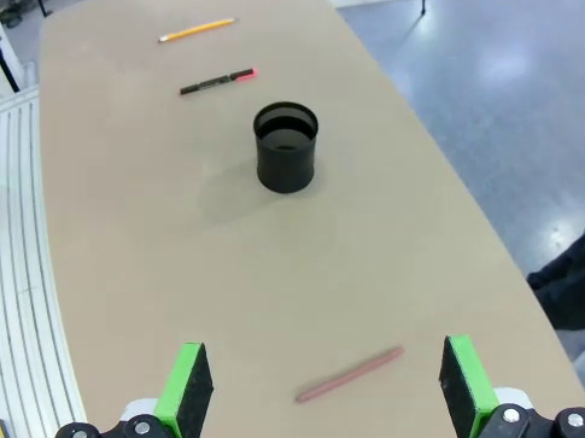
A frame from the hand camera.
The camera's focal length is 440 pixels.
<question>What's the depth of pixel (30,362) in this frame? A rough figure will do. Say it as you would aloud.</question>
<answer>Sixty-one centimetres.</answer>
<question>What is the depth value of pixel (300,127)? A rough figure will do. Say it as you would aloud.</question>
<answer>Fifty-seven centimetres.</answer>
<question>What's the distance to pixel (35,58) from the camera position? A rough figure will do. Say it as you would aloud.</question>
<answer>Two hundred twelve centimetres.</answer>
<question>Checking: how far is pixel (374,97) from my camera right now? A rough figure will do. Say it as you would aloud.</question>
<answer>Seventy centimetres.</answer>
<question>Which one's further back, pixel (578,134) or pixel (303,317)?</question>
<answer>Pixel (578,134).</answer>
